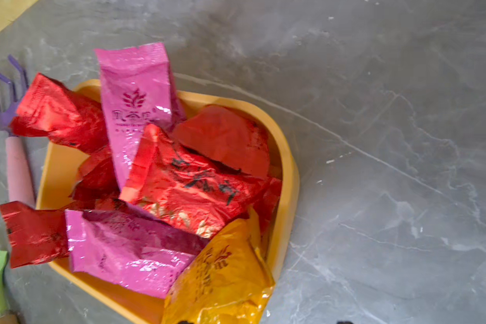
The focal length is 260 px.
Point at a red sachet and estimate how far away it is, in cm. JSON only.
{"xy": [57, 113], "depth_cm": 21.8}
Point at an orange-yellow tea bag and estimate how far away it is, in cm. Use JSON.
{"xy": [222, 289], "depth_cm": 13.5}
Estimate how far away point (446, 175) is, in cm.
18.5
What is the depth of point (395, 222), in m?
0.195
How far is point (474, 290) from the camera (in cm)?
17.5
